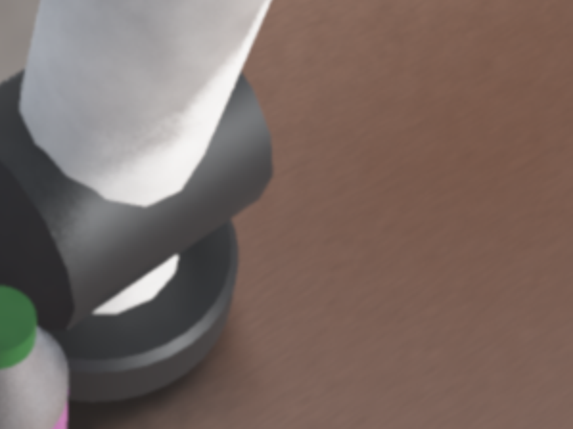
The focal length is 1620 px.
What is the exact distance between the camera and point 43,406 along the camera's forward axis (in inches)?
25.31

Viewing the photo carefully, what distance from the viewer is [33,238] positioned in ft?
2.199

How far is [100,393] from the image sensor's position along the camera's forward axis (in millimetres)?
751

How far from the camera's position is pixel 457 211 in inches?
33.70
